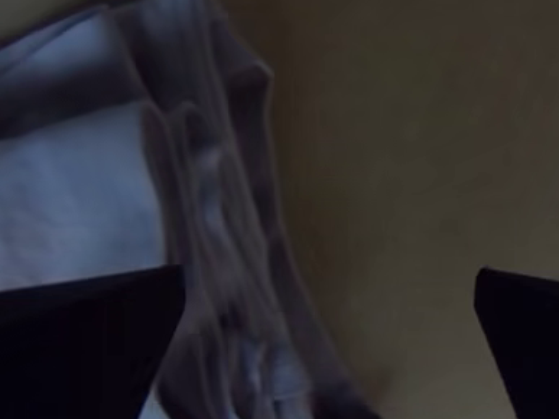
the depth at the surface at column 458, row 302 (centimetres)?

~21.7 centimetres

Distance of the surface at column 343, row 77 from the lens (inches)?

~7.7 inches

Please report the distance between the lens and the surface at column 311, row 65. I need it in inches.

~7.6 inches

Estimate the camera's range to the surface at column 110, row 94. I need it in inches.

~6.5 inches

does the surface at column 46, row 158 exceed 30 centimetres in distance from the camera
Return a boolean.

False

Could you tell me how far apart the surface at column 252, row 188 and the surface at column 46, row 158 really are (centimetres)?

~7.8 centimetres

